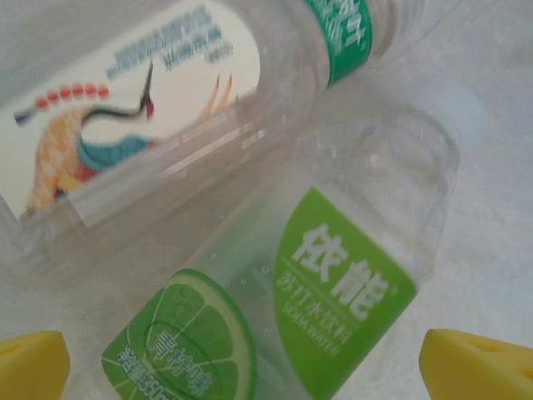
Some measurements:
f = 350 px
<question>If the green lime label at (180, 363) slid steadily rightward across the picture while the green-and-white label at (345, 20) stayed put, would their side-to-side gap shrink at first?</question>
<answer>Yes.</answer>
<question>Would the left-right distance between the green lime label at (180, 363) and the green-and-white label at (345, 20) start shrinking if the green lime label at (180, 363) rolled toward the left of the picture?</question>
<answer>No.</answer>
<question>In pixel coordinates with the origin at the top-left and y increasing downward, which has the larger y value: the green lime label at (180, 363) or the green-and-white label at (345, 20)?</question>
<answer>The green lime label.</answer>
